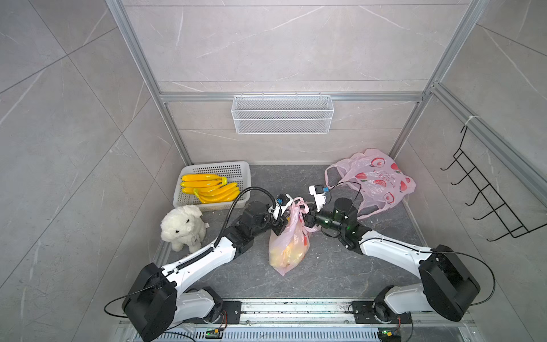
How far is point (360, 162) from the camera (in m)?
1.107
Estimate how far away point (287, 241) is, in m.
0.743
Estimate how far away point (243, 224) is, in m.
0.619
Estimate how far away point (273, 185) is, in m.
1.135
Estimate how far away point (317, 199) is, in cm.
71.4
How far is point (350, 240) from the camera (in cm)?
63.8
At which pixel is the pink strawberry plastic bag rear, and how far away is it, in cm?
(379, 181), 104.1 cm
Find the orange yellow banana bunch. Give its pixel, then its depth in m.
(208, 189), 1.069 m
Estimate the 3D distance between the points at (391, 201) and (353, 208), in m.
0.482
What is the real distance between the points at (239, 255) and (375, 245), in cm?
38.3
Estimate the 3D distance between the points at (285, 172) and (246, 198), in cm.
33.8
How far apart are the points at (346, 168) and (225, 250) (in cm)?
82.6
